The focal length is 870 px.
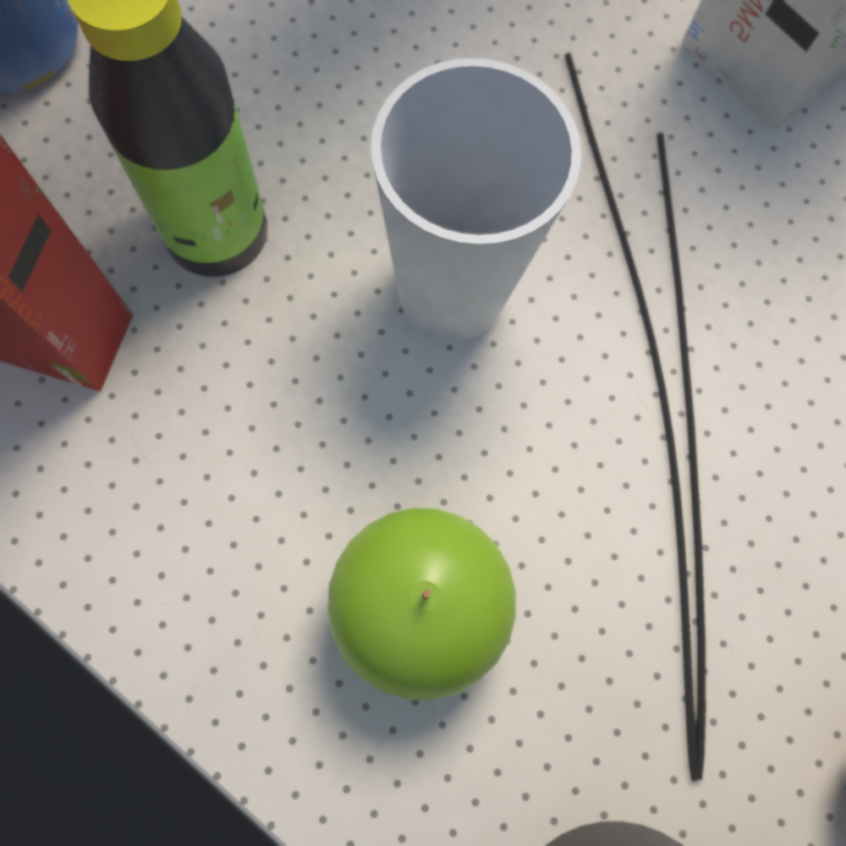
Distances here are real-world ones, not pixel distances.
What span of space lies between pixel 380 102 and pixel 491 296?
0.14 meters

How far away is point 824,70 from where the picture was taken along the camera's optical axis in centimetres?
38.2

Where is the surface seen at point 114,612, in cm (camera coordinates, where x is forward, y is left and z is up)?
(34.5, 12.3, -7.6)

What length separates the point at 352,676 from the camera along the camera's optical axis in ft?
1.12

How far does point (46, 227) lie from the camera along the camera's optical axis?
287 millimetres

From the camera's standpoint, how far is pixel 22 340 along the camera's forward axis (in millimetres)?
320

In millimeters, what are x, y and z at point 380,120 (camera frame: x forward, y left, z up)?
(281, 14, 98)

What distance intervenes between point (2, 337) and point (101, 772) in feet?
3.25

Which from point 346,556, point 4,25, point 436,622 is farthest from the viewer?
point 4,25

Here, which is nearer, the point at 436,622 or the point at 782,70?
the point at 436,622

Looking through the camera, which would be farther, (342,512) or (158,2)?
(342,512)

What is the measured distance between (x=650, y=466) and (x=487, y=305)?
3.98 inches

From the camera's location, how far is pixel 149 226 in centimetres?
39.0

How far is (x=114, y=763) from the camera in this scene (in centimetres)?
114.3

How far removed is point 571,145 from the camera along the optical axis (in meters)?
0.28

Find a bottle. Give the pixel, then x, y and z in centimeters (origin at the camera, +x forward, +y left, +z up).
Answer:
[174,131], at (28.4, 8.1, 9.6)

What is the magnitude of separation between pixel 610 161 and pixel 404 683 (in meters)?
0.26

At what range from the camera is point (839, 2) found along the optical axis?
1.130ft
